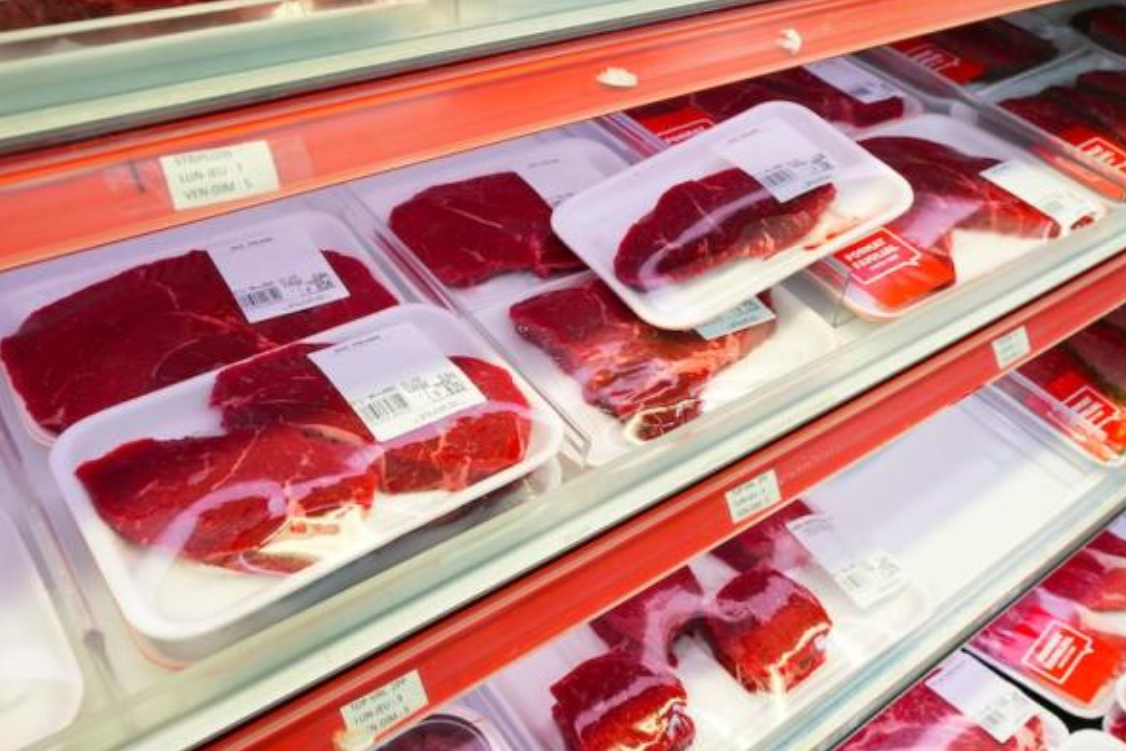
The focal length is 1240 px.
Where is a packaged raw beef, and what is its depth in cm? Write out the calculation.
Location: (291, 467)
Opposite edges: (88, 547), (520, 383)
Size in pixels = √((520 − 88)² + (547 − 383)²) = 462 px
True size ≈ 19.9 cm
Depth = focal length × true size / size in pixels = 1240 × 19.9 / 462 = 53.4 cm
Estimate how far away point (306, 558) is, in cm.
50.0
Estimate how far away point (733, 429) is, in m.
0.62
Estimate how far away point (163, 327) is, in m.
0.59
